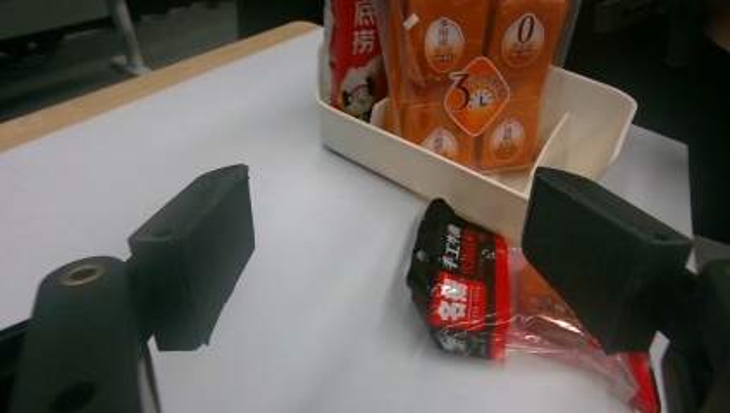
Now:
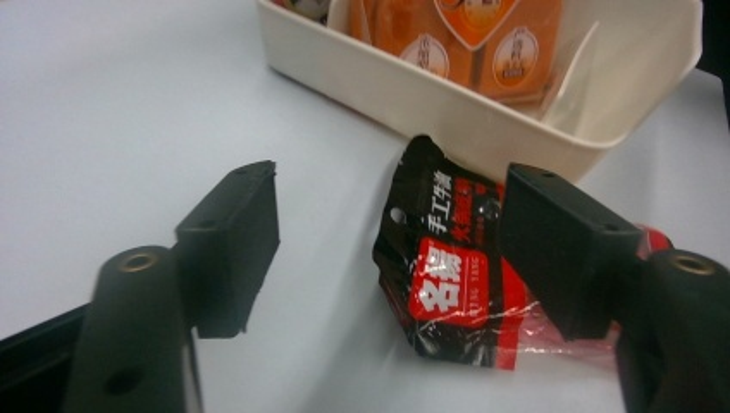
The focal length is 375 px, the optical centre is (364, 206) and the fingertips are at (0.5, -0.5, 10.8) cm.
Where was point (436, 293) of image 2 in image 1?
[449, 309]
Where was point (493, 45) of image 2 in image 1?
[489, 132]
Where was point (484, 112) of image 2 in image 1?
[481, 183]
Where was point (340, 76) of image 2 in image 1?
[377, 155]
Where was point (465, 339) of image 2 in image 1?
[473, 340]
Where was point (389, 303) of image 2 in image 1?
[420, 315]
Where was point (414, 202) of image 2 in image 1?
[433, 246]
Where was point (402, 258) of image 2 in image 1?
[425, 285]
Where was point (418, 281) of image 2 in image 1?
[436, 301]
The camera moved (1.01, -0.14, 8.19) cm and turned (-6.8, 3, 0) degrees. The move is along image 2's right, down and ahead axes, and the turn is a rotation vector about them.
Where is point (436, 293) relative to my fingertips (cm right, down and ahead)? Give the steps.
Same point in image 1: (449, 309)
Lens distortion: small
Corrected for the turn = (449, 309) rotated by (6.8, -3, 0) degrees = (427, 262)
Disparity in y = 262 - 293 = -31 px
Pixels from centre = 262 - 206 = 56 px
Depth = (focal length * move down - pixels from centre * move ahead) / disparity = (375 * (-0.14) - 56 * 8.19) / (-31) = (-52.5 - 458.64) / (-31) = -511.14 / (-31) = 16.5 cm
Right of the camera = (x - centre x) * depth / focal length = (436 - 364) * 16.5 / 375 = 3.2 cm
Down from the camera = (y - centre y) * depth / focal length = (293 - 206) * 16.5 / 375 = 3.8 cm
Offset = (right, down, depth) - fingertips = (3.2, 3.8, 16.5) - (0.5, -0.5, 10.8) = (2.7, 4.3, 5.7) cm
Between the fingers? no
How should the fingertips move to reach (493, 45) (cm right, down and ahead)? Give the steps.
Same point in image 1: (489, 132)
Lens distortion: small
Corrected for the turn = (489, 132) rotated by (6.8, -3, 0) degrees = (471, 86)
Disparity in y = 86 - 45 = 41 px
Pixels from centre = 86 - 206 = -120 px
Depth = (focal length * move down - pixels from centre * move ahead) / disparity = (375 * (-0.14) - (-120) * 8.19) / 41 = (-52.5 - (-982.8)) / 41 = 930.3 / 41 = 22.7 cm
Right of the camera ≈ 7.8 cm
Down from the camera ≈ -9.9 cm
Offset = (right, down, depth) - fingertips = (7.8, -9.9, 22.7) - (0.5, -0.5, 10.8) = (7.3, -9.4, 11.9) cm
Between the fingers? no
